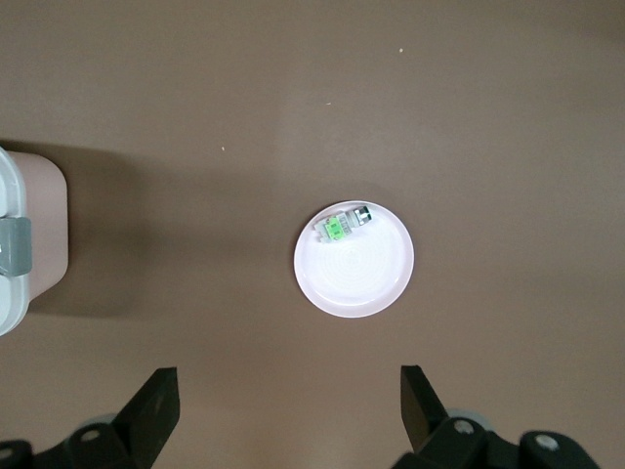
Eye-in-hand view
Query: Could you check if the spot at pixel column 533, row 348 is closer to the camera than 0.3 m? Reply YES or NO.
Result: NO.
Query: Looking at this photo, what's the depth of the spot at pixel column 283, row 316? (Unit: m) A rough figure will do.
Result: 0.61 m or so.
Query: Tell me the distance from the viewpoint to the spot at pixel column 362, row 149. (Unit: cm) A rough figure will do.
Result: Estimated at 57 cm.
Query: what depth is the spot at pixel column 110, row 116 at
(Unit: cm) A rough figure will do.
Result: 54 cm from the camera.
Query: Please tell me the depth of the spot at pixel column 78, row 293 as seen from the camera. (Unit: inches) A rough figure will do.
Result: It's roughly 23 in from the lens.
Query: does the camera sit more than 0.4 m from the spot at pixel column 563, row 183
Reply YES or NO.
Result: YES.
